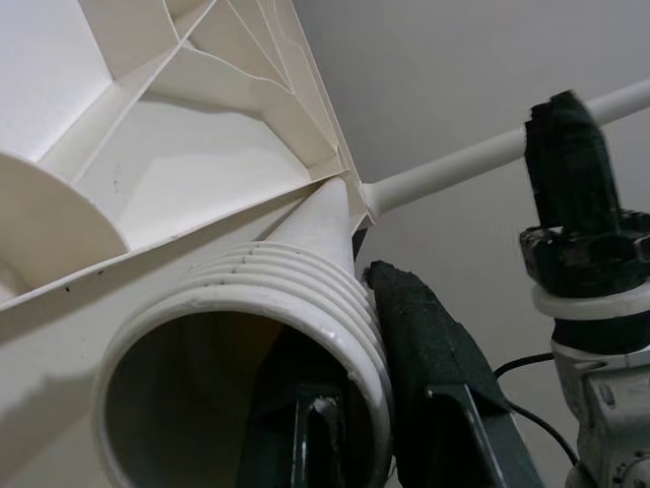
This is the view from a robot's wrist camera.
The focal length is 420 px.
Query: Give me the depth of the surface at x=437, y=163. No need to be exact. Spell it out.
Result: forty-one centimetres
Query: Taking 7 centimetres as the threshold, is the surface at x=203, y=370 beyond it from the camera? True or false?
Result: true
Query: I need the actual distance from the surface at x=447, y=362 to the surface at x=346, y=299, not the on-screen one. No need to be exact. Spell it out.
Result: two centimetres
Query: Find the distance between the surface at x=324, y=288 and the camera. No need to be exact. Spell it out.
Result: seven centimetres
